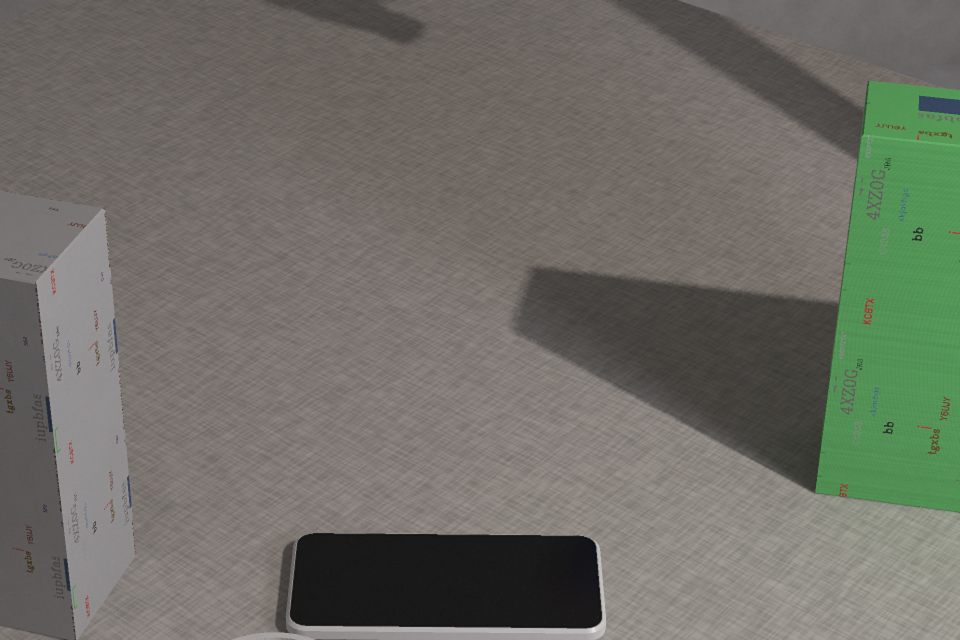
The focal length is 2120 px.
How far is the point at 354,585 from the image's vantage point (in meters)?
1.03

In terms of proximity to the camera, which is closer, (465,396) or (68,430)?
(68,430)

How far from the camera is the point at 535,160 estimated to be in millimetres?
1420

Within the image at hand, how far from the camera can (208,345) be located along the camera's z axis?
4.019 feet

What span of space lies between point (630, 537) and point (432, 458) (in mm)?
121

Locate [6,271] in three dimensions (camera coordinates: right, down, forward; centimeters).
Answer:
(-20.2, -2.1, 90.7)

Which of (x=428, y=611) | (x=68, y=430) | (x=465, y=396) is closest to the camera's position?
(x=68, y=430)

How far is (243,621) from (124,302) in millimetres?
301

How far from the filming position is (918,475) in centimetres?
109.8

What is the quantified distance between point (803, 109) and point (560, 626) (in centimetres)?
59.1

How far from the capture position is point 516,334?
48.85 inches

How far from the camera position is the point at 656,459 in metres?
1.14

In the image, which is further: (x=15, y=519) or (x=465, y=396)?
(x=465, y=396)

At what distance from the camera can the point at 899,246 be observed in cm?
103.0

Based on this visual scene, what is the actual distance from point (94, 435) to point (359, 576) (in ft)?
0.49

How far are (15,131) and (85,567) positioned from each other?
51.7 centimetres

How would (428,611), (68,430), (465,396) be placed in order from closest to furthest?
1. (68,430)
2. (428,611)
3. (465,396)

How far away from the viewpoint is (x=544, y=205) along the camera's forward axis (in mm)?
1369

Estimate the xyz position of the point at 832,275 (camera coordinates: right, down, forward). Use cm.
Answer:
(21.6, -2.7, 130.3)

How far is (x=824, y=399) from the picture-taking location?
1.19 metres

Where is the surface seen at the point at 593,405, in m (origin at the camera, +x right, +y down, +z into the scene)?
(0.063, 0.048, 1.182)

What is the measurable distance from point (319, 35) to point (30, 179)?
0.28 metres
